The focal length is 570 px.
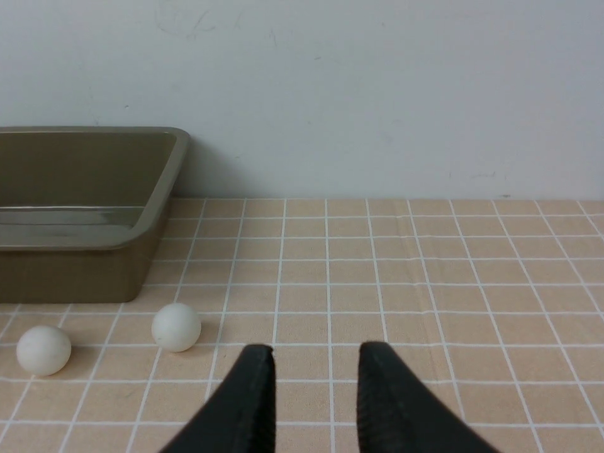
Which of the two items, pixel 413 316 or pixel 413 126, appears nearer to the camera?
pixel 413 316

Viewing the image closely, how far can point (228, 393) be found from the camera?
0.303 feet

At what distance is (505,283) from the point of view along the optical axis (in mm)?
552

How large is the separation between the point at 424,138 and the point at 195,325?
336 mm

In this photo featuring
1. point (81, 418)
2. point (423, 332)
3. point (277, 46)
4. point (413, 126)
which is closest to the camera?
point (81, 418)

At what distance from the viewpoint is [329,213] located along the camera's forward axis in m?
0.663

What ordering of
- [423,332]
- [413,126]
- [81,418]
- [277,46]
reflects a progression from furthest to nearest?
[413,126]
[277,46]
[423,332]
[81,418]

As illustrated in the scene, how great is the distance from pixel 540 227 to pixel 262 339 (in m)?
0.340

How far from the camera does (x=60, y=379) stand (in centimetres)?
46.1

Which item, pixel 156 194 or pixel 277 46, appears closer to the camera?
pixel 156 194

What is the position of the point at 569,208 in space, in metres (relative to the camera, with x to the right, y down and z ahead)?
(0.306, -0.020, 0.660)

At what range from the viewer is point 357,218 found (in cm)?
65.4

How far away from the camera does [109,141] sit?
2.087 ft

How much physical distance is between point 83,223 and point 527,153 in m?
0.507

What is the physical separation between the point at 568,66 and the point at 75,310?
54.2cm

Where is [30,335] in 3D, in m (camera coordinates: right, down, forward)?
(-0.215, 0.086, 0.452)

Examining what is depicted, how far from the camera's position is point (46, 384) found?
18.00 inches

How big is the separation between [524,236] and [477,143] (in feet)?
0.377

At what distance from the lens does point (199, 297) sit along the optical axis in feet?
1.779

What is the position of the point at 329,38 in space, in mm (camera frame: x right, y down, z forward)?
(28, -192, 586)

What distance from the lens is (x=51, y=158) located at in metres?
0.647

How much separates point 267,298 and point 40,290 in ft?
0.679

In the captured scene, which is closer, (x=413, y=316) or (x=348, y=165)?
(x=413, y=316)
